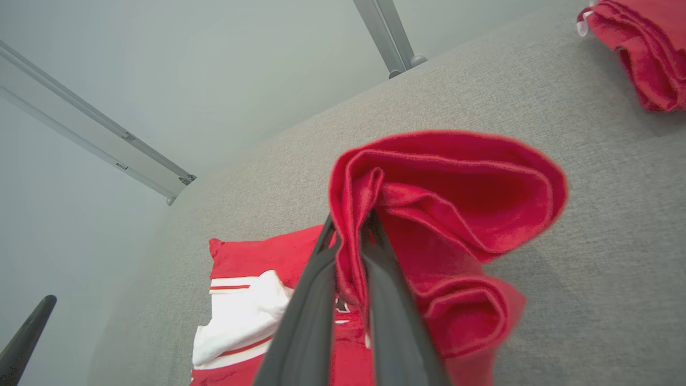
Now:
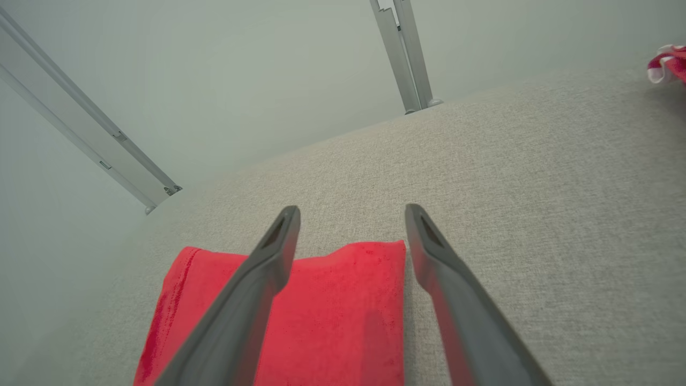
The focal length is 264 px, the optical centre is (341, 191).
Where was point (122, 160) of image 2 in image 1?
[136, 158]
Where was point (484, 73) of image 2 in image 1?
[459, 23]
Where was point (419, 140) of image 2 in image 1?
[386, 112]
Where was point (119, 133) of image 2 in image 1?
[127, 134]
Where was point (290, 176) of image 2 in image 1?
[283, 158]
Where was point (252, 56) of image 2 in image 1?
[232, 43]
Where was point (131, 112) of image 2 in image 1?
[133, 113]
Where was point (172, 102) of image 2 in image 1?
[169, 97]
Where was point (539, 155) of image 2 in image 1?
[479, 118]
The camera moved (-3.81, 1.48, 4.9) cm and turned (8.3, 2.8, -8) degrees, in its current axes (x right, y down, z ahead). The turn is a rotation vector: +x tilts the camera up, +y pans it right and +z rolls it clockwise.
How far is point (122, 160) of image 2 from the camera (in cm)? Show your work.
In image 1: (136, 158)
Lens distortion: small
Without the rotation = (136, 158) rotated by (-8.3, -2.8, 8) degrees = (122, 166)
Disparity in y = 166 − 160 = 6 px, too small to triangulate
Depth by eye ≈ 88.5 cm
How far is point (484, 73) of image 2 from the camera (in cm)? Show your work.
In image 1: (459, 23)
Lens distortion: small
Without the rotation = (459, 23) rotated by (-8.3, -2.8, 8) degrees = (454, 90)
Disparity in x = 454 − 484 = -30 px
Pixels from centre = 454 − 341 = 113 px
Depth = (focal length × move right − pixels from centre × move ahead) ÷ disparity = (264 × (-3.81) − 113 × 4.9) ÷ (-30) = (-1005.84 − 553.7) ÷ (-30) = -1559.54 ÷ (-30) = 52.0 cm
